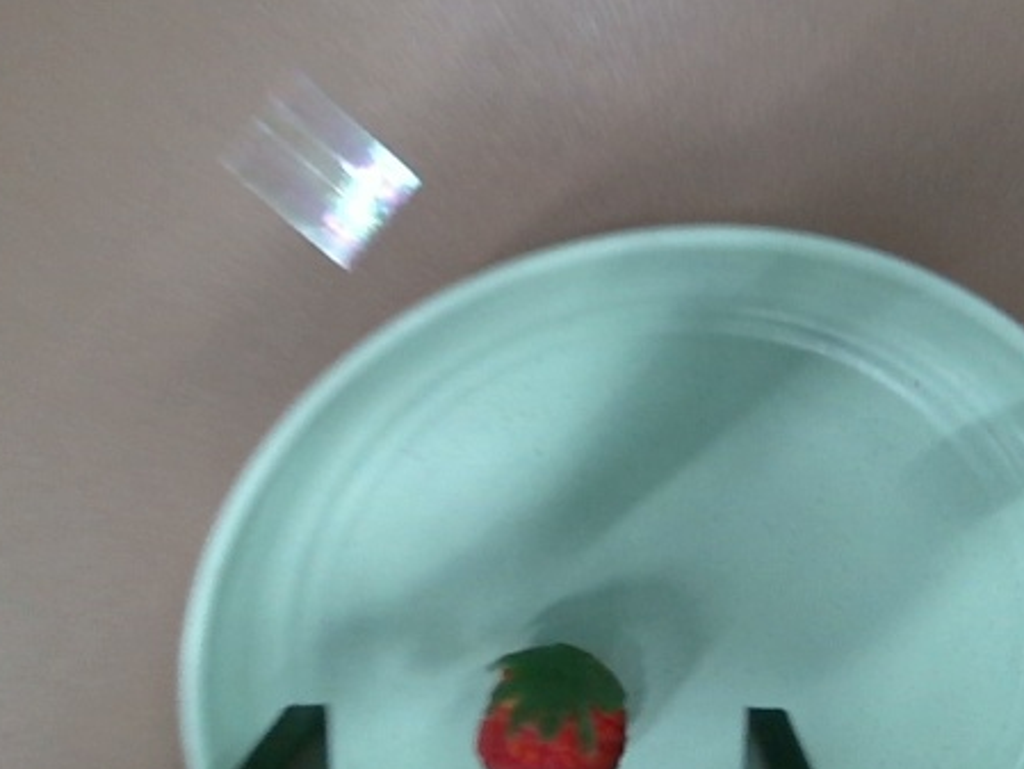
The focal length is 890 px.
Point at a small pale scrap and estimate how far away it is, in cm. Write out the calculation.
Pixel: (304, 156)
Edges: (259, 116), (383, 224)
Apparent size = sqrt((383 - 259)^2 + (224 - 116)^2) = 164 px
True size: about 3.0 cm
Distance = focal length * true size / apparent size = 890 * 3.0 / 164 = 16.3 cm
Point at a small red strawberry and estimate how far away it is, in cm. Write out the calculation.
Pixel: (553, 729)
Edges: (490, 696), (619, 760)
Apparent size = sqrt((619 - 490)^2 + (760 - 696)^2) = 144 px
True size: about 2.8 cm
Distance = focal length * true size / apparent size = 890 * 2.8 / 144 = 17.3 cm
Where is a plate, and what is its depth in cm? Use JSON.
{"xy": [765, 466], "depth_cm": 18.1}
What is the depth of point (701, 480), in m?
0.182
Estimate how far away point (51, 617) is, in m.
0.191
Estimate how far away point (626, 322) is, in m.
0.170
